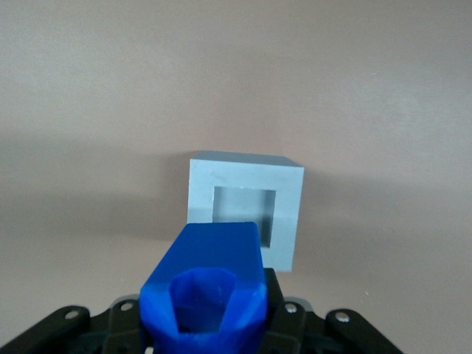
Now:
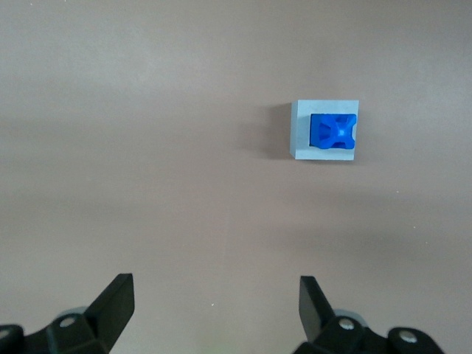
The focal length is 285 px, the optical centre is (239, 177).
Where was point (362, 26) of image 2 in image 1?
[315, 34]
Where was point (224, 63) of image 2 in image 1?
[81, 80]
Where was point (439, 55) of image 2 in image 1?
[432, 89]
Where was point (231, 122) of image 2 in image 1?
[96, 181]
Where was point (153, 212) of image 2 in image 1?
out of view
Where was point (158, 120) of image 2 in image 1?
out of view
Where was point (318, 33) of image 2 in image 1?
[244, 39]
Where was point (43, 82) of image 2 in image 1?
out of view
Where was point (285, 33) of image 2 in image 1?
[187, 35]
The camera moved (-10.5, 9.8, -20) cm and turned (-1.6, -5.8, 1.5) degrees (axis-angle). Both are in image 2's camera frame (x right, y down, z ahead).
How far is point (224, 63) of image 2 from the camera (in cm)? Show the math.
Match in image 1: (81, 80)
Lens distortion: small
Corrected for the turn = (81, 80) rotated by (1.6, 5.8, -1.5) degrees = (113, 80)
Disparity in x = 113 − 224 = -111 px
Pixels from centre = 113 − 239 = -126 px
Depth = (focal length × move right − pixels from centre × move ahead) ÷ disparity = (285 × (-10.5) − (-126) × (-20)) ÷ (-111) = (-2992.5 − 2520) ÷ (-111) = -5512.5 ÷ (-111) = 49.7 cm
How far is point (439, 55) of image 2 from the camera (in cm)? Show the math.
Match in image 1: (432, 89)
Lens distortion: small
Corrected for the turn = (432, 89) rotated by (1.6, 5.8, -1.5) degrees = (477, 67)
Disparity in x = 477 − 439 = 38 px
Pixels from centre = 477 − 239 = 238 px
Depth = (focal length × move right − pixels from centre × move ahead) ÷ disparity = (285 × (-10.5) − 238 × (-20)) ÷ 38 = (-2992.5 − (-4760)) ÷ 38 = 1767.5 ÷ 38 = 46.5 cm
